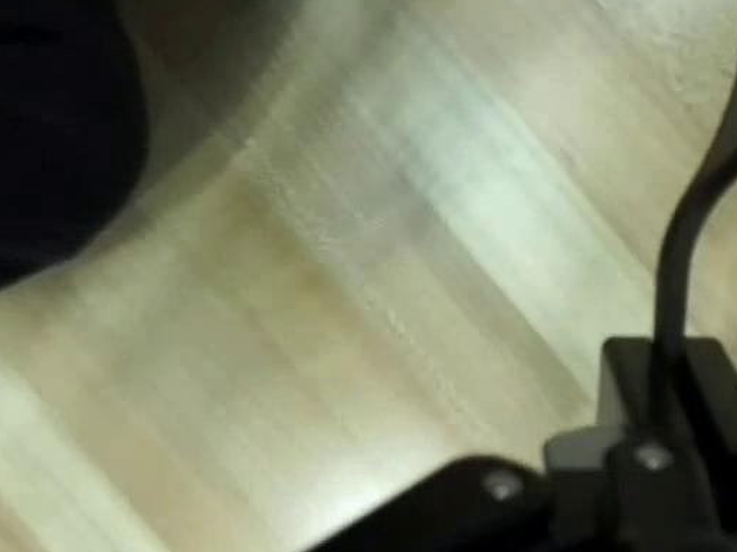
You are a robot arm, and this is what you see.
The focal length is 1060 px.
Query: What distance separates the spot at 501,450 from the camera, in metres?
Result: 0.229 metres
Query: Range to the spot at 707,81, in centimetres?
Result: 20.1 centimetres
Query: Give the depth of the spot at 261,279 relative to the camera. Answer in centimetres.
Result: 23.7 centimetres
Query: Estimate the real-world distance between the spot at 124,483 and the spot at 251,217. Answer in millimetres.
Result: 74 millimetres
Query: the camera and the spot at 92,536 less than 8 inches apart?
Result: no
